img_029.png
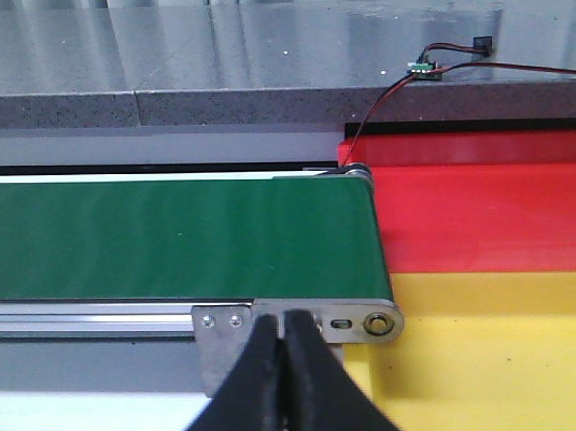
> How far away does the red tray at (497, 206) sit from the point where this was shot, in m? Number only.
0.500
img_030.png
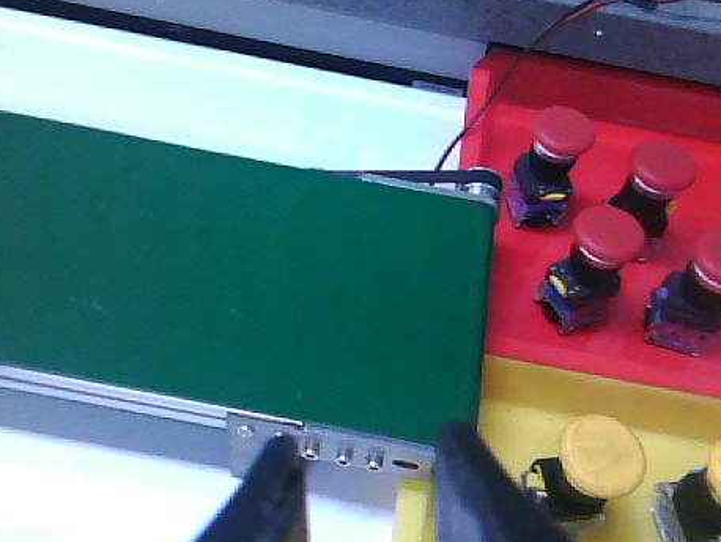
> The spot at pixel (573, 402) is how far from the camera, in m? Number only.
0.424
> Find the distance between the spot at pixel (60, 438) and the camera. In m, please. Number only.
0.398
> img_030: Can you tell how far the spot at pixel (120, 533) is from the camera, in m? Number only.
0.374
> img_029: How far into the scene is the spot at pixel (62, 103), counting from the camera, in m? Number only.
0.566
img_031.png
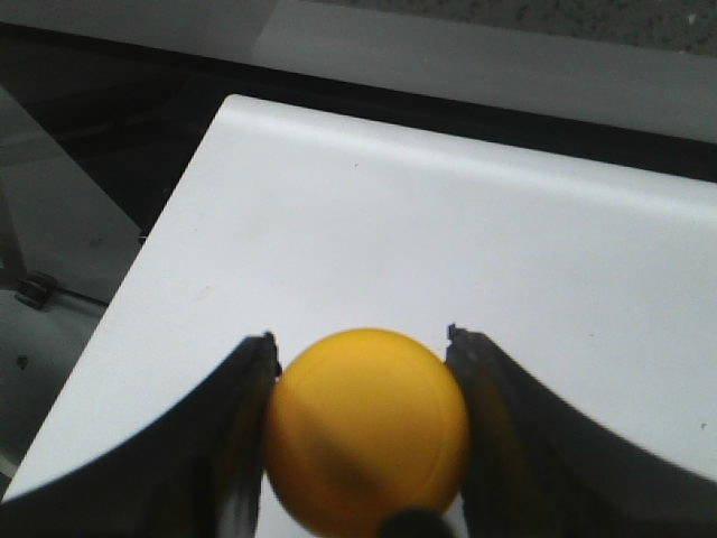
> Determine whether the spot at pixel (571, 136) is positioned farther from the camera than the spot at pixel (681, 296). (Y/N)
Y.
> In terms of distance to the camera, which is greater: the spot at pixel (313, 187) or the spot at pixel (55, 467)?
spot at pixel (313, 187)
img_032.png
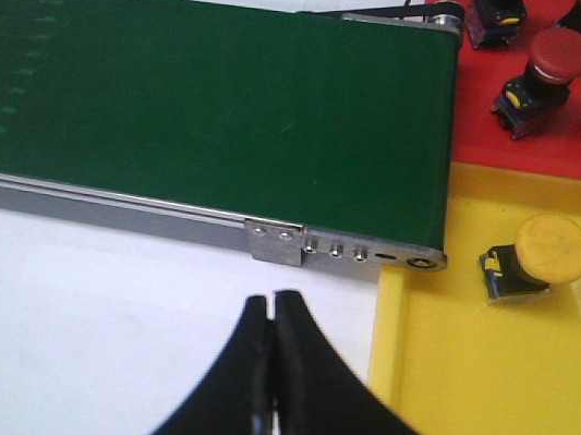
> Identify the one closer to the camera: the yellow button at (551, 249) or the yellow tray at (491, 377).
yellow button
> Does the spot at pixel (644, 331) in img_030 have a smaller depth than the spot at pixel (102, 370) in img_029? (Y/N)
N.
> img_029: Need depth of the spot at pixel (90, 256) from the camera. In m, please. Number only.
0.334
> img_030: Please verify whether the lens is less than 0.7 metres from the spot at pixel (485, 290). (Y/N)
Y.
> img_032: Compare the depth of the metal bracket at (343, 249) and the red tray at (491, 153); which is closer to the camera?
metal bracket
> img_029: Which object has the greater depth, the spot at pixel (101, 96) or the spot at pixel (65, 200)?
spot at pixel (101, 96)
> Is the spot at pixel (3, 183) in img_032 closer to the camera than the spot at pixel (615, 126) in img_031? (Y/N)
N.
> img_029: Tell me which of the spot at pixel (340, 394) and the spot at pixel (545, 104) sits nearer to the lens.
spot at pixel (340, 394)
